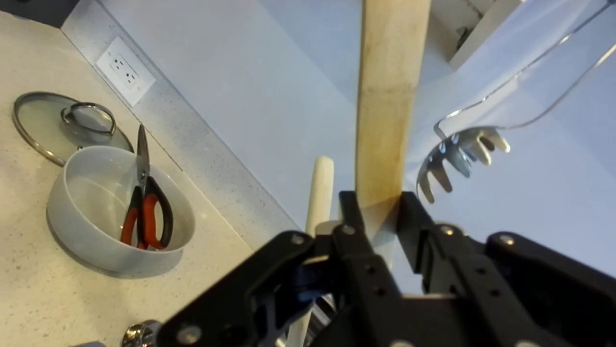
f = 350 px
Input: How far is point [327, 58] from where the picture was taken (centimeters)? Roughly is fine.
Output: 63 cm
Input: Distance, point [57, 188] to the spoon seen at [387, 96] (centimeters)? Roughly is fine.
Output: 39 cm
Input: Give me the depth of point [121, 329]. (Unit: centimeters) Roughly is fine.
Output: 38 cm
Input: Which is farther out, point [57, 188] or the spoon seen at [387, 96]?
Output: point [57, 188]
Input: Is point [155, 252] at a shallower depth than point [410, 29]?
Output: no
Input: For this image, determine the depth of point [316, 106]. (Unit: centimeters) Roughly is fine.
Output: 65 cm
